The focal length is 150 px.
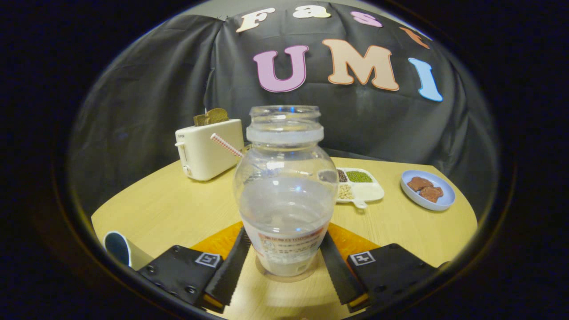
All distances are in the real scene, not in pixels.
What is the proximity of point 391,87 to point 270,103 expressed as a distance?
57.2 centimetres

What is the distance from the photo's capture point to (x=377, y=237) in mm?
163

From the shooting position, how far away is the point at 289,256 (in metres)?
0.086

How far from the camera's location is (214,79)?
0.709 meters

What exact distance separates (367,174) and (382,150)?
0.325 metres

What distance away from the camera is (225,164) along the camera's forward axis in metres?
0.413

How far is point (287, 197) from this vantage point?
0.074m

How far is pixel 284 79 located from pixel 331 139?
0.393 m

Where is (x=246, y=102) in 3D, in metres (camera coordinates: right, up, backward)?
(-0.220, 0.385, -0.692)

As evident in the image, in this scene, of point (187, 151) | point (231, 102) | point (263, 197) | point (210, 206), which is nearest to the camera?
point (263, 197)

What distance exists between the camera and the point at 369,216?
210mm

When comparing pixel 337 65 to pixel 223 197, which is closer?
pixel 223 197

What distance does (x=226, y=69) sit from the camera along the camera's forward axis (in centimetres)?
64.2

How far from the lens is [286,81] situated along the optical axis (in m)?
0.573

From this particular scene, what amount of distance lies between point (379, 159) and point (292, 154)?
2.064ft

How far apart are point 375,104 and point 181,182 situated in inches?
30.80

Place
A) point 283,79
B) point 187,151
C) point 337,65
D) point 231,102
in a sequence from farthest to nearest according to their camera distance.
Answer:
point 231,102
point 283,79
point 337,65
point 187,151

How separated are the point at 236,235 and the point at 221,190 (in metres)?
0.244

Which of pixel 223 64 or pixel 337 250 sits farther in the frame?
pixel 223 64

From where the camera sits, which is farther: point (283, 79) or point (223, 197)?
point (283, 79)

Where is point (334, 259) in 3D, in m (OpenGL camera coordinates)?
(0.032, -0.075, -0.078)

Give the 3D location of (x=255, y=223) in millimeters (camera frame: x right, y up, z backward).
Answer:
(-19, -38, -76)

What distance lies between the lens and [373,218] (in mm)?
204
